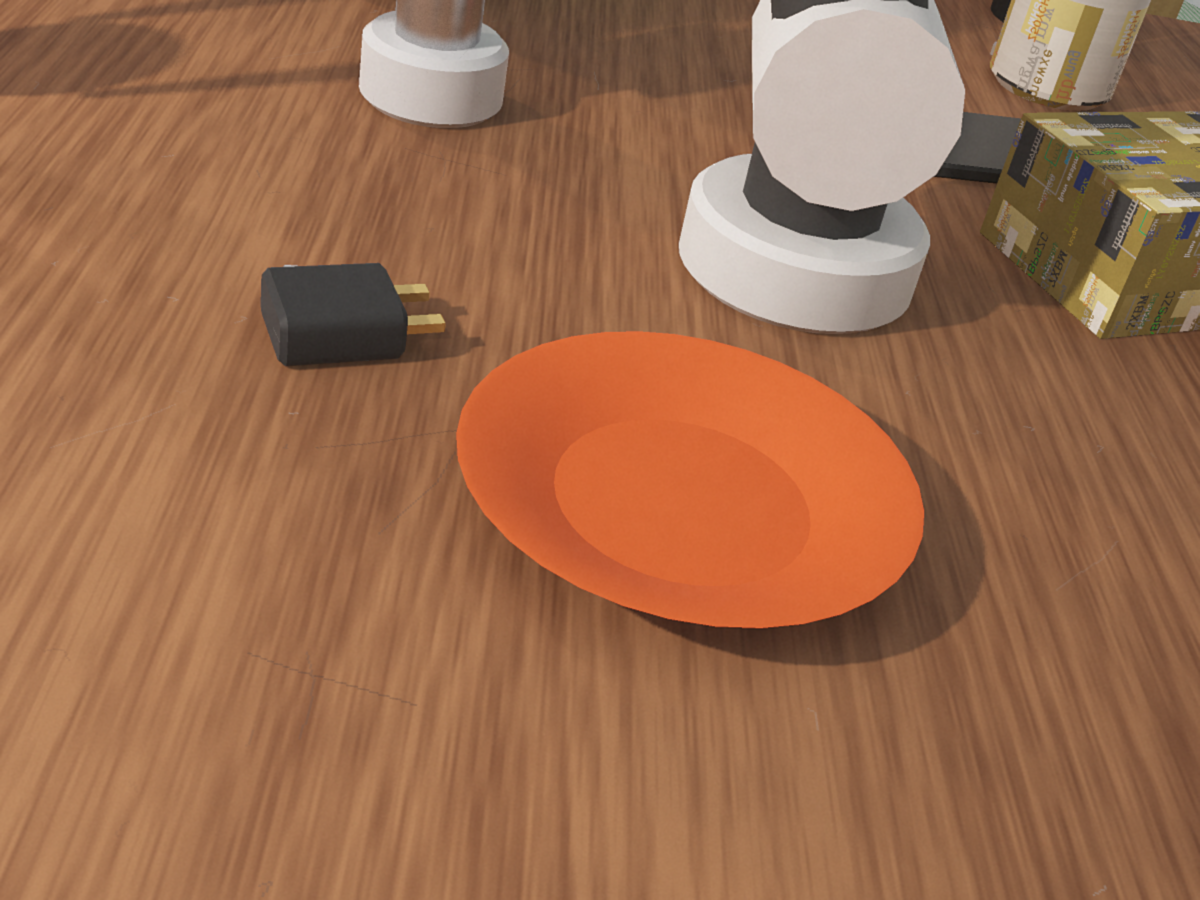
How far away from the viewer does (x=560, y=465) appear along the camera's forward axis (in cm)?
48.5

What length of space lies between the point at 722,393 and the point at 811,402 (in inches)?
1.30

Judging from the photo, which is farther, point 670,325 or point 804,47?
point 670,325

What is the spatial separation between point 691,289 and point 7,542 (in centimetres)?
30.2

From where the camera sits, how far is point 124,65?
691 mm

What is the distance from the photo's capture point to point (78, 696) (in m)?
0.38

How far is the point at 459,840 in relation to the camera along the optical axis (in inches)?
14.13

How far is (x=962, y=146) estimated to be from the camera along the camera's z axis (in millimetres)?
764

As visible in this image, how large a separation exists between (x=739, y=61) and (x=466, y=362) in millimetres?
384

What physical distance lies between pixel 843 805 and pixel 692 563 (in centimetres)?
9.7

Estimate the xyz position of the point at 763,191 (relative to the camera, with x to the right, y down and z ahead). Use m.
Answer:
(0.068, -0.108, 0.591)

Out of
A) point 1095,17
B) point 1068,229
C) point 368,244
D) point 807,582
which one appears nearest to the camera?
point 807,582

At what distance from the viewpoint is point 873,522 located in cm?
47.2

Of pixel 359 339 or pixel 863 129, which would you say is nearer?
pixel 359 339

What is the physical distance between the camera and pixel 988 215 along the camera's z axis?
0.69 m

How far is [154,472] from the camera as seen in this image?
0.45 metres

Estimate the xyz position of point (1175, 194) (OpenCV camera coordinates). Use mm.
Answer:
(249, -111, 611)
